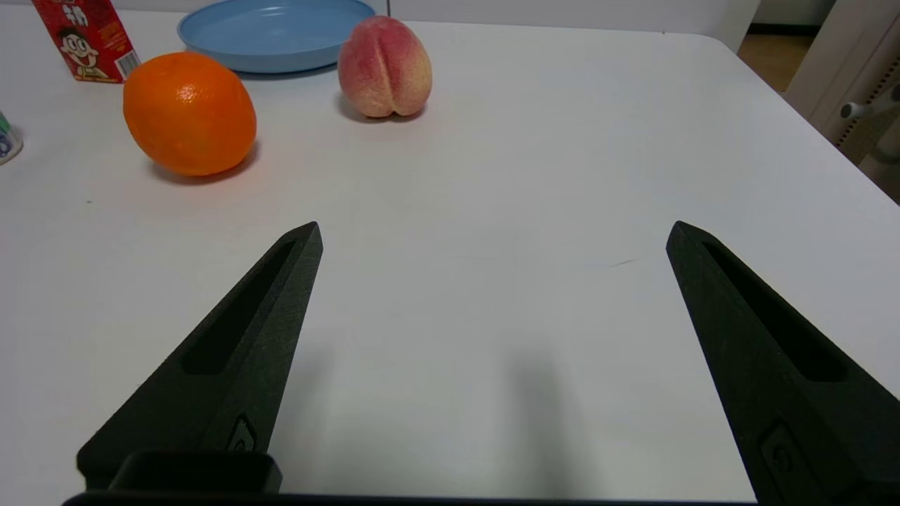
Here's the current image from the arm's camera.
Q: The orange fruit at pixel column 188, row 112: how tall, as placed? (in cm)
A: 7.3 cm
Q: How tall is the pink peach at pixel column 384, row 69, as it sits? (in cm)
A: 7.0 cm
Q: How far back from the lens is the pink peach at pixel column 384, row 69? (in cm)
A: 33.8 cm
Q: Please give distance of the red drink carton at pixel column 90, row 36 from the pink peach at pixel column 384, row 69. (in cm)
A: 26.7 cm
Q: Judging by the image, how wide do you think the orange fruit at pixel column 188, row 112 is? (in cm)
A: 7.4 cm
